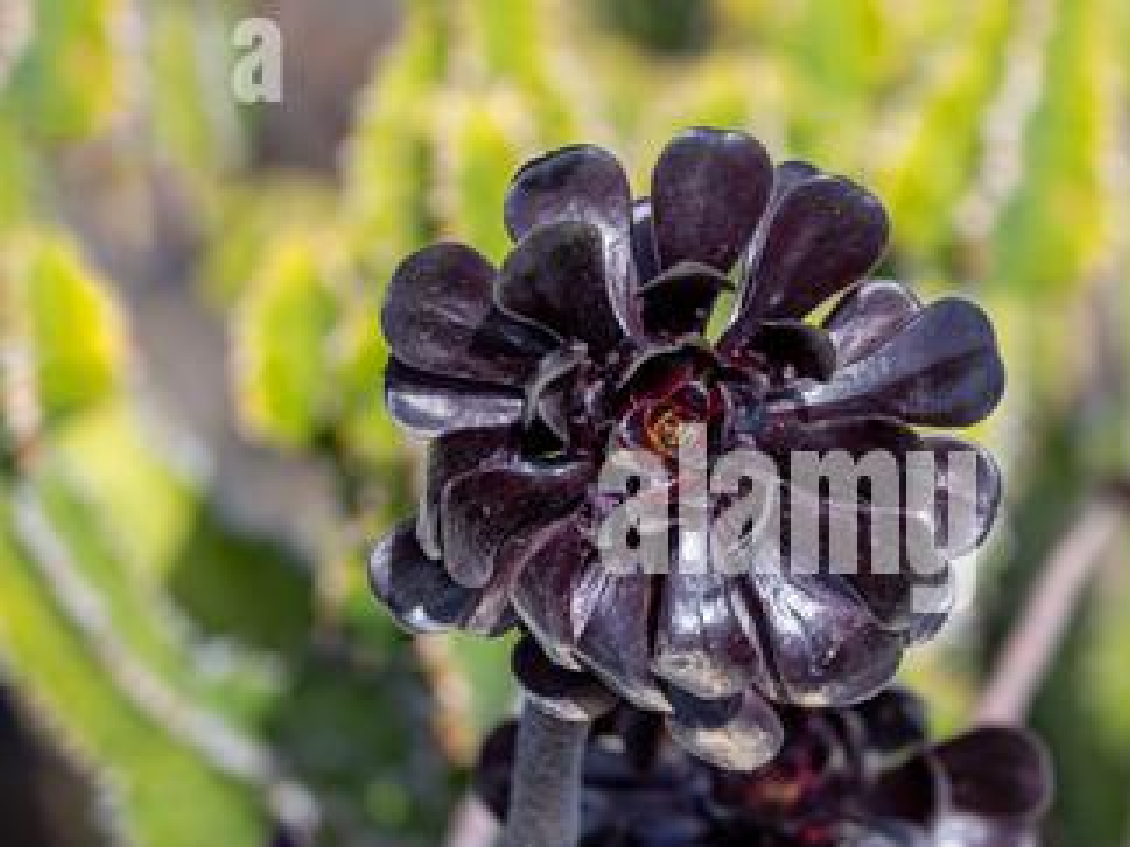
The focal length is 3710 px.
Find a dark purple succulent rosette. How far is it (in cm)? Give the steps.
Pixel: (652, 383)
Edges: (414, 257), (939, 593)
Size in pixels = sqrt((939 - 414)^2 + (593 - 257)^2) = 623 px
True size ≈ 14.8 cm
Distance from the camera = focal length * true size / size in pixels = 3710 * 14.8 / 623 = 88.1 cm
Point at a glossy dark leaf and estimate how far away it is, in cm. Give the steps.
Pixel: (918, 372)
Edges: (774, 407), (995, 351)
Size in pixels = sqrt((995 - 774)^2 + (407 - 351)^2) = 228 px
True size ≈ 5.5 cm
Distance from the camera = focal length * true size / size in pixels = 3710 * 5.5 / 228 = 89.5 cm
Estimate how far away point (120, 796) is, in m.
1.323
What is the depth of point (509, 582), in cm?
86.9
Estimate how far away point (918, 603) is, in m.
0.893
